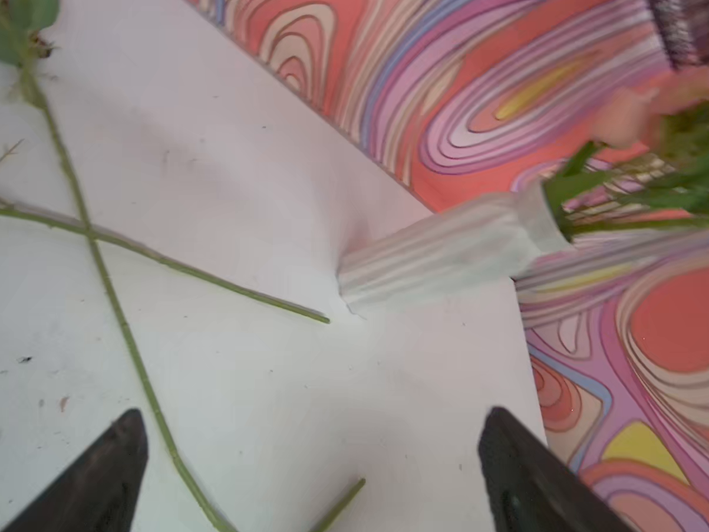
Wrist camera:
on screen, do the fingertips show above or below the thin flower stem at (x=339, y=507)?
above
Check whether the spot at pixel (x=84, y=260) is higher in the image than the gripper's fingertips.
yes
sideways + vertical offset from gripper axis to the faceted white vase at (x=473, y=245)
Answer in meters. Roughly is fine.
right by 0.15 meters, down by 0.11 meters
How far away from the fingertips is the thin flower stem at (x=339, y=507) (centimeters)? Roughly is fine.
35 centimeters
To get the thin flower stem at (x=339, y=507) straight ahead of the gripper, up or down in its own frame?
down
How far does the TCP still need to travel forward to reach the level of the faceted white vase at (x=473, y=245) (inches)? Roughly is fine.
10 inches
